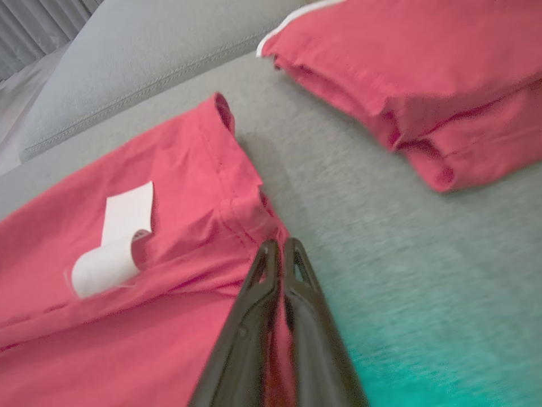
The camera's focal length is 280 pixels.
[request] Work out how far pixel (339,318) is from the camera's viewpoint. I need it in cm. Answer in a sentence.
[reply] Relative to the camera, pixel (339,318) sits at a depth of 9.1 cm.
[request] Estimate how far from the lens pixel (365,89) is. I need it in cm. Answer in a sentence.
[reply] Pixel (365,89) lies at roughly 11.9 cm from the camera.
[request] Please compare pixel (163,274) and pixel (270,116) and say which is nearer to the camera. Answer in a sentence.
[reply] Of the two, pixel (163,274) and pixel (270,116), the one nearest the camera is pixel (163,274).
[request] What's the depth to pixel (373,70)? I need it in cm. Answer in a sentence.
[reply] The image puts pixel (373,70) at a depth of 12.2 cm.
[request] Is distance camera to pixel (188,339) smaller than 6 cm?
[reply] Nope.
